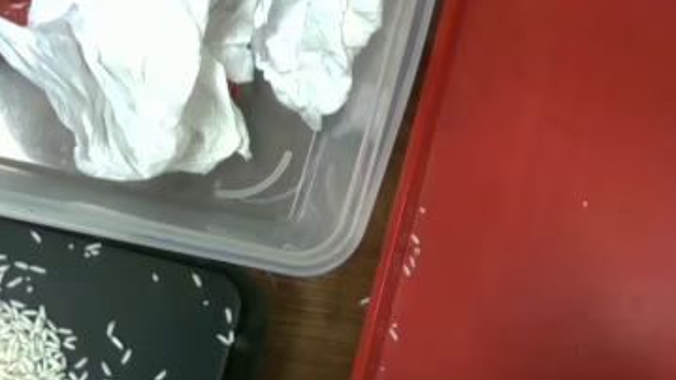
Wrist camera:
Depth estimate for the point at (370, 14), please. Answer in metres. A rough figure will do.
0.22 metres
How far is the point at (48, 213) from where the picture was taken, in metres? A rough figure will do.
0.18 metres
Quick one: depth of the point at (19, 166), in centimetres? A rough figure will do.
27 centimetres
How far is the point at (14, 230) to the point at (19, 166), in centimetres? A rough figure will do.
3 centimetres
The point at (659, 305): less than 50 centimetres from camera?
yep
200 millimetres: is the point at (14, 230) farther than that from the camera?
yep
